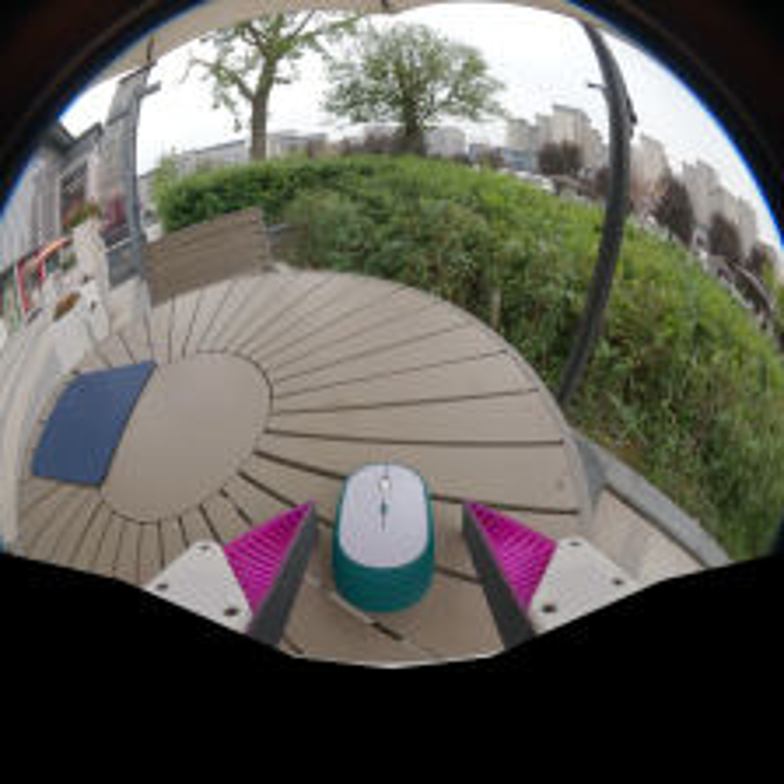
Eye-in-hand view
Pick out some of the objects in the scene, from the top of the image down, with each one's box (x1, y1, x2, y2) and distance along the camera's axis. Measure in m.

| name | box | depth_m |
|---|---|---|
| brown slatted chair | [144, 206, 273, 304] | 0.837 |
| teal and white computer mouse | [332, 462, 434, 612] | 0.161 |

